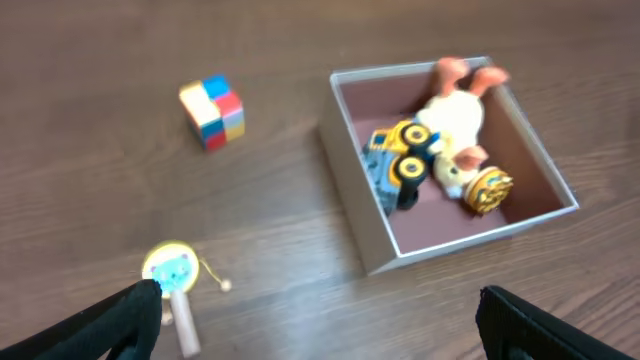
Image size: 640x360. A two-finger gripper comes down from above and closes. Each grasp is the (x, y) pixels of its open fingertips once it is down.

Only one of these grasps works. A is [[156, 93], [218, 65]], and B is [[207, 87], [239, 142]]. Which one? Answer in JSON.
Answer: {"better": "B", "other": "misses"}

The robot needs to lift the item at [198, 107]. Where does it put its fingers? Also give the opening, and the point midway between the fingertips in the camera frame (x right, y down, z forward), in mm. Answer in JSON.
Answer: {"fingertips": [[183, 131], [243, 105]], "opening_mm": 73, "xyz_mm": [-119, -72, 365]}

